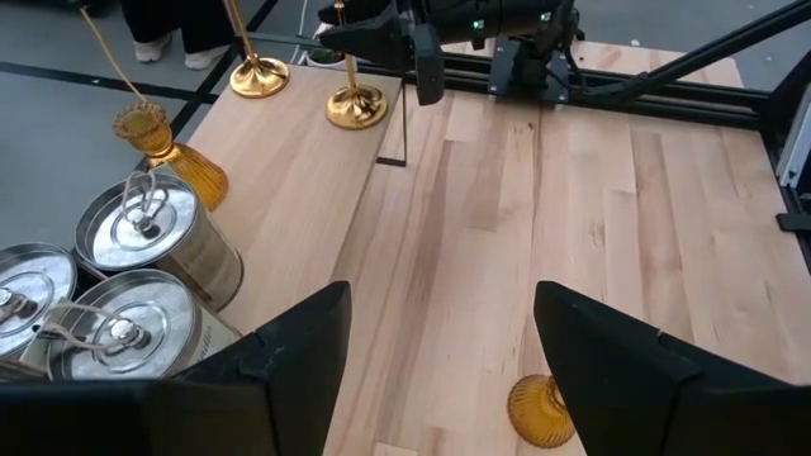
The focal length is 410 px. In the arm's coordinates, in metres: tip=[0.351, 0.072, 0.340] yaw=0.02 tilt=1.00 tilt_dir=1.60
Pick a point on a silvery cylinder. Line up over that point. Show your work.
Silvery cylinder: pixel (161, 236)
Spot straight below the gripper: below the image
Gap right in the image ≈ -0.170 m
Gap up in the image ≈ 0.103 m
Image right, in the arm's axes = (cos(yaw), sin(yaw)) = (cos(0.02), sin(0.02)) = (1.000, 0.020)
Image up, in the arm's axes = (-sin(yaw), cos(yaw)) = (-0.020, 1.000)
Move = gap right × image right + gap up × image up = -0.170 × (1.000, 0.020) + 0.103 × (-0.020, 1.000) = (-0.172, 0.100) m
New position = tip + move = (0.351, 0.072) + (-0.172, 0.100) = (0.179, 0.172) m
Length of the move = √((-0.172)² + 0.100²) = 0.199 m
Lined up before the move (within 0.02 m)? 0.199 ≥ 0.02, so no
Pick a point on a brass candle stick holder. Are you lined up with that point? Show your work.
Brass candle stick holder: pixel (356, 103)
Spot straight below the gripper: below the image
Gap right in the image ≈ -0.072 m
Gap up in the image ≈ 0.325 m
Image right, in the arm's axes = (cos(yaw), sin(yaw)) = (cos(0.02), sin(0.02)) = (1.000, 0.020)
Image up, in the arm's axes = (-sin(yaw), cos(yaw)) = (-0.020, 1.000)
Move = gap right × image right + gap up × image up = -0.072 × (1.000, 0.020) + 0.325 × (-0.020, 1.000) = (-0.079, 0.324) m
New position = tip + move = (0.351, 0.072) + (-0.079, 0.324) = (0.272, 0.396) m
Length of the move = √((-0.079)² + 0.324²) = 0.333 m
Lined up (within 0.02 m)? 0.333 ≥ 0.02, so no
